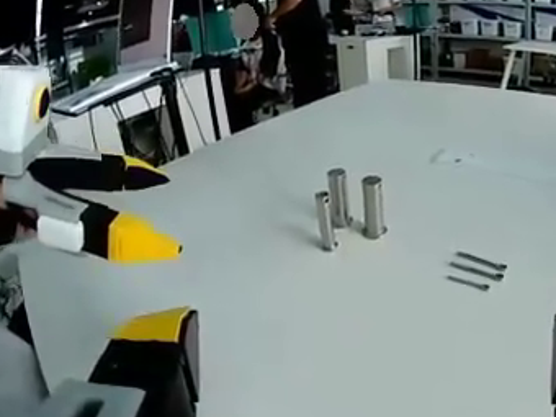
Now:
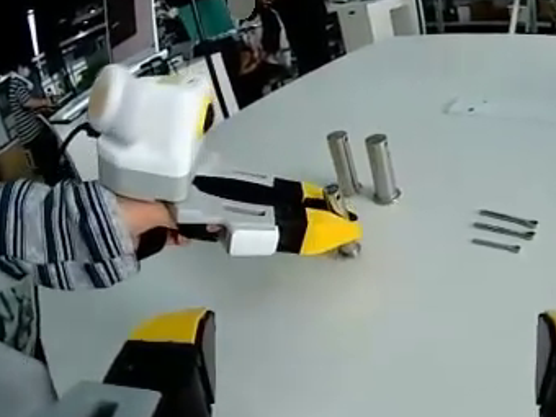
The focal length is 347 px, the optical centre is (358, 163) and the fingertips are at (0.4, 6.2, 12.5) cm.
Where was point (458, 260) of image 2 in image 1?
[434, 294]
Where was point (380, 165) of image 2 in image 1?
[372, 204]
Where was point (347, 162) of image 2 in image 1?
[342, 197]
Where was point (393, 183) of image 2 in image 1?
[381, 221]
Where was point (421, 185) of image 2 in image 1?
[405, 224]
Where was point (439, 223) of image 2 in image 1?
[418, 259]
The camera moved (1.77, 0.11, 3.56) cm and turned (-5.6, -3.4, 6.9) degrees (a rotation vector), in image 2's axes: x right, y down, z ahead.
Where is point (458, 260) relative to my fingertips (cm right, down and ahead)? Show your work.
In image 1: (434, 294)
Lens distortion: too large to triangulate
Estimated depth ≈ 24.7 cm
Right of the camera ≈ 7.5 cm
Down from the camera ≈ 7.3 cm
From the fingertips = (right, down, depth) − fingertips = (7.5, 7.3, 24.7) − (0.4, 6.2, 12.5) = (7.1, 1.1, 12.2) cm
Between the fingers? no
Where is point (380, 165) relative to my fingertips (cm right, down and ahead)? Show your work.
In image 1: (372, 204)
Lens distortion: small
With the camera's turn undone = (372, 204) rotated by (5.6, 3.4, -6.9) degrees = (395, 167)
Parallax in x = 395 − 380 = 15 px
Pixels from centre = 395 − 358 = 37 px
Depth = (focal length × move right − pixels from centre × move ahead) ÷ parallax = (347 × 1.77 − 37 × 3.56) ÷ 15 = (614.19 − 131.72) ÷ 15 = 482.47 ÷ 15 = 32.2 cm
Right of the camera = (x − centre x) × depth ÷ focal length = (380 − 358) × 32.2 ÷ 347 = 2.0 cm
Down from the camera = (y − centre y) × depth ÷ focal length = (165 − 163) × 32.2 ÷ 347 = 0.2 cm
From the fingertips = (right, down, depth) − fingertips = (2.0, 0.2, 32.2) − (0.4, 6.2, 12.5) = (1.6, -6.0, 19.7) cm
Between the fingers? no
